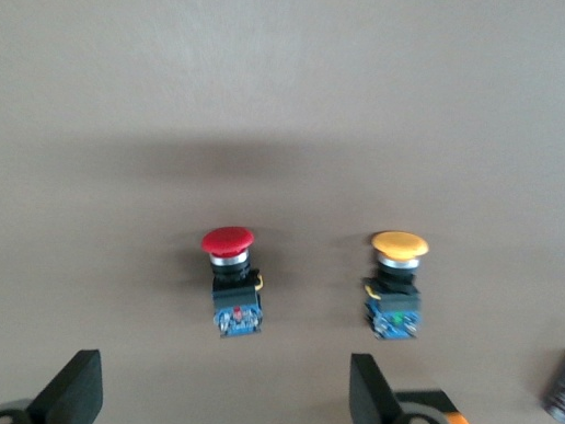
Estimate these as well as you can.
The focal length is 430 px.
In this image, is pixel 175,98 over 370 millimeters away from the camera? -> Nope.
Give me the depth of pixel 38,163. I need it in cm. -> Roughly 29.9 centimeters.
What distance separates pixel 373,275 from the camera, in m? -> Roughly 0.353 meters.
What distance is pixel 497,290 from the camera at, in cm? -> Roughly 36.9 centimeters.
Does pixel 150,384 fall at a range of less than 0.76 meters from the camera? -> Yep.
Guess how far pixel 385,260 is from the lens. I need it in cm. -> Roughly 32.7 centimeters.
